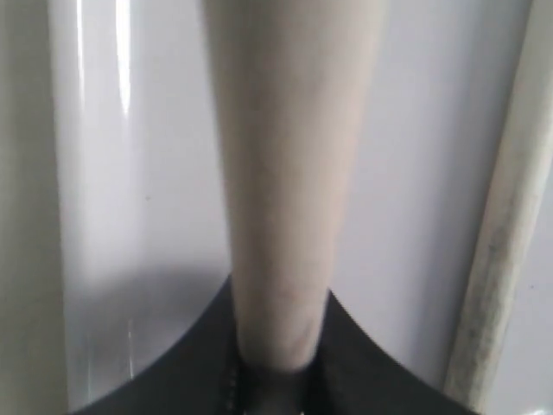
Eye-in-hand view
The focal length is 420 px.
Prompt: how far away is the spot at pixel 432,164 from the camera in this shot
Answer in a sentence.
Response: It's roughly 13.2 cm from the lens.

Prompt: What's the camera depth reading for the spot at pixel 359,245? Answer in a sentence.
Response: It's about 13.5 cm away.

Prompt: the spot at pixel 514,224 vs the spot at pixel 147,120, which is further away
Answer in a sentence.
Response: I'd go with the spot at pixel 514,224.

